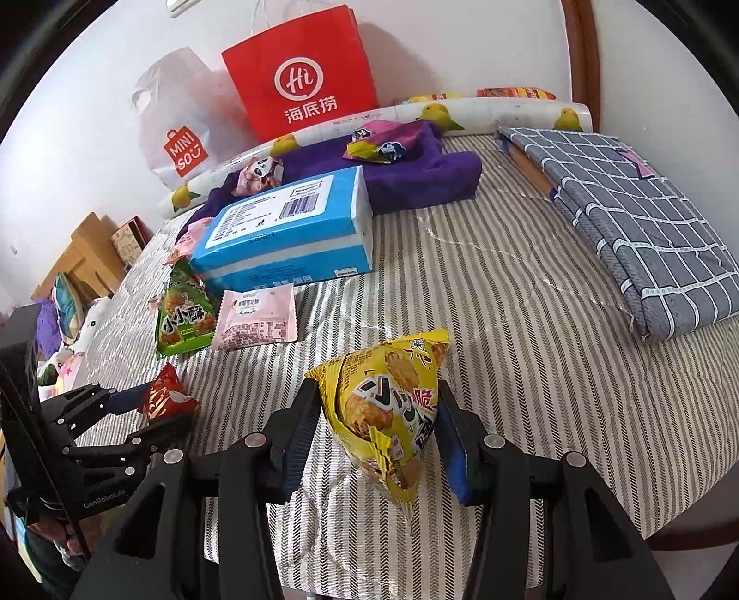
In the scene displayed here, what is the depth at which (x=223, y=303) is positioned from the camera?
21.8 cm

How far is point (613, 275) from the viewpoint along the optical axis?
0.516 feet

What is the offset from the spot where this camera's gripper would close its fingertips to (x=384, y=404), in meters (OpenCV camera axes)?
(0.002, -0.006, -0.037)

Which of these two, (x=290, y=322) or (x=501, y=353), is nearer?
(x=501, y=353)

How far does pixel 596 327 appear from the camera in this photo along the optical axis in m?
0.148

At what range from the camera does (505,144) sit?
0.307 metres

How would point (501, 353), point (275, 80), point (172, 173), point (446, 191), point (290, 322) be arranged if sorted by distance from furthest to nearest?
point (172, 173)
point (275, 80)
point (446, 191)
point (290, 322)
point (501, 353)

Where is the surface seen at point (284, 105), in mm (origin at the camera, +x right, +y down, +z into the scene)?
(-159, -366, 380)

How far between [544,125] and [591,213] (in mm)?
317

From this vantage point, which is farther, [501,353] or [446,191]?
[446,191]

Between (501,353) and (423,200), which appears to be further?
(423,200)

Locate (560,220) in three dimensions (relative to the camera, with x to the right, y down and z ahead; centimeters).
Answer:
(17.6, -8.9, 21.8)

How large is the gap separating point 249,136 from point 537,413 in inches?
23.95

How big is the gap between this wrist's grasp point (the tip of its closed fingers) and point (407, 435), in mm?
39

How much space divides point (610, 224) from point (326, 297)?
0.767 ft

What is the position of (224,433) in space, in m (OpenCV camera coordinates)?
(-0.103, 0.082, 0.162)

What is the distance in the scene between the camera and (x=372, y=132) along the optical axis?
1.005ft

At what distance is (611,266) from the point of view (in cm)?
15.6

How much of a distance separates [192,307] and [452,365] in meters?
0.209

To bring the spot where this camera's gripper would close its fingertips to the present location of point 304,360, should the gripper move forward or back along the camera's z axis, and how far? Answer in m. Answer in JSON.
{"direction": "forward", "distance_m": 0.057}

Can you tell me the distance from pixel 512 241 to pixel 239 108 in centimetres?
55.3

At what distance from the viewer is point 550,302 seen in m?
0.170

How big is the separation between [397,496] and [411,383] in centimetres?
4.4

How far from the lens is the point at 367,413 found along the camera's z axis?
0.291 ft

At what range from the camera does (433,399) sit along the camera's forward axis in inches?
4.08

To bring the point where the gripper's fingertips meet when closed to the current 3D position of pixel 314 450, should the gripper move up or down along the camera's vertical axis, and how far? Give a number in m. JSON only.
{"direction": "down", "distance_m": 0.041}

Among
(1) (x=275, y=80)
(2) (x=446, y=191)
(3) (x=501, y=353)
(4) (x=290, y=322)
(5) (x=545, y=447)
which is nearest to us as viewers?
(5) (x=545, y=447)
